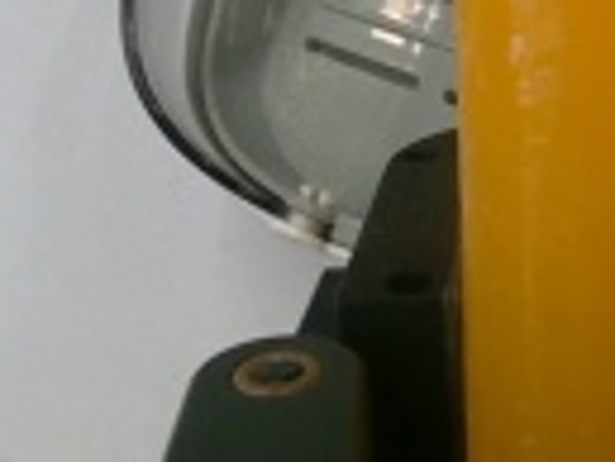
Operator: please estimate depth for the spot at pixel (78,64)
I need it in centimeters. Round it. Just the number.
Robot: 24
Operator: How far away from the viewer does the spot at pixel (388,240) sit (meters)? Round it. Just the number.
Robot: 0.09
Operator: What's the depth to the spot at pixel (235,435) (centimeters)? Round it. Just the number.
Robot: 7
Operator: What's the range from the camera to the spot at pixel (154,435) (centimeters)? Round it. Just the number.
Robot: 23
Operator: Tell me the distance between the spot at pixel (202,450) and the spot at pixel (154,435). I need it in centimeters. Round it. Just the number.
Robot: 16
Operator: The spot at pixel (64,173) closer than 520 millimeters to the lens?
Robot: yes
